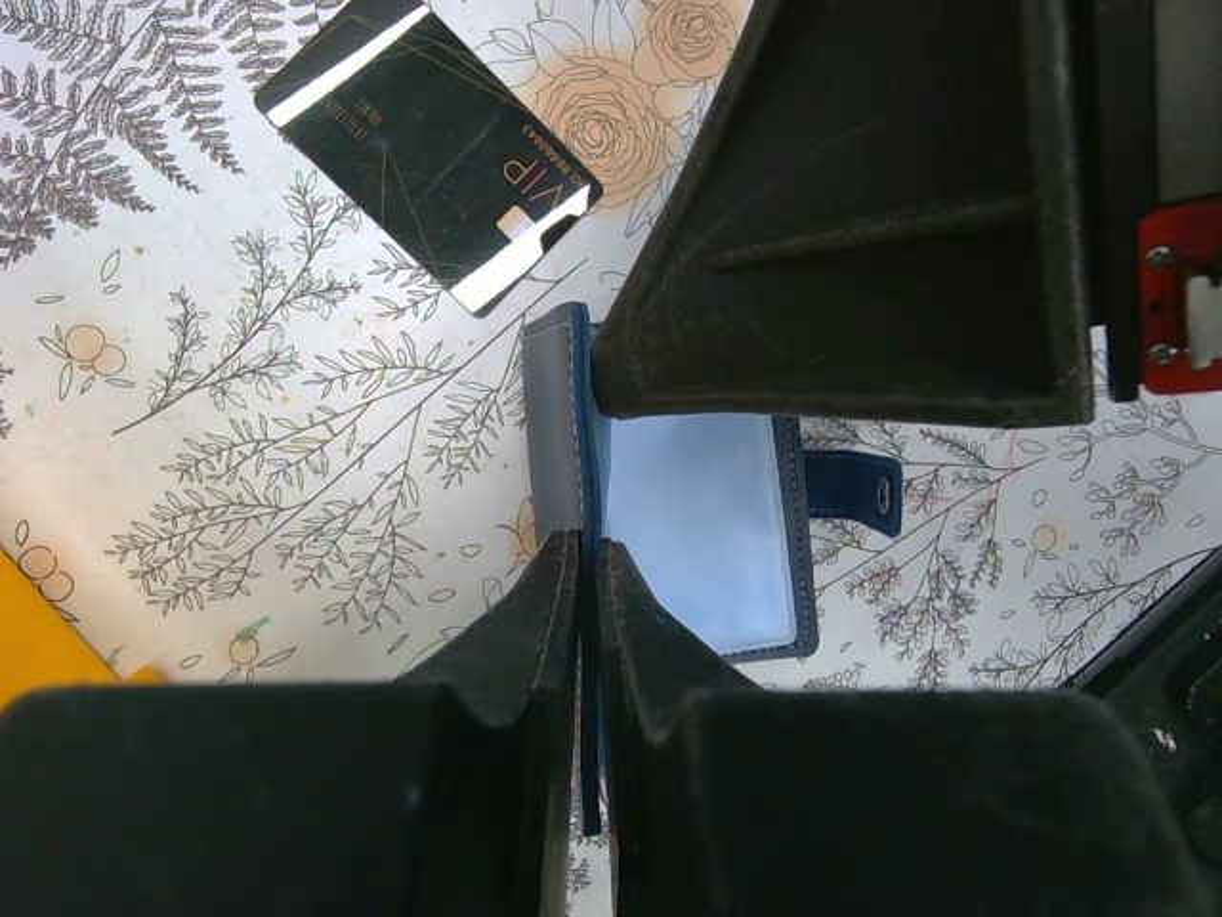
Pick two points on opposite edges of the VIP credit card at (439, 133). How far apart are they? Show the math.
True size ≈ 5.3 cm
Edge pixels: (365, 208), (495, 77)
Apparent size = √((495 - 365)² + (208 - 77)²) = 185 px
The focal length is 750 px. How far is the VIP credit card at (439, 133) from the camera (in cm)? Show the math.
Depth = focal length × true size / apparent size = 750 × 5.3 / 185 = 21.5 cm
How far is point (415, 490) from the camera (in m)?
0.215
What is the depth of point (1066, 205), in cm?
7.5
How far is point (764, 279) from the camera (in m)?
0.110
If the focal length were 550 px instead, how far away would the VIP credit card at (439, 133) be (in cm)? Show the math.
Depth = focal length × true size / apparent size = 550 × 5.3 / 185 = 15.8 cm
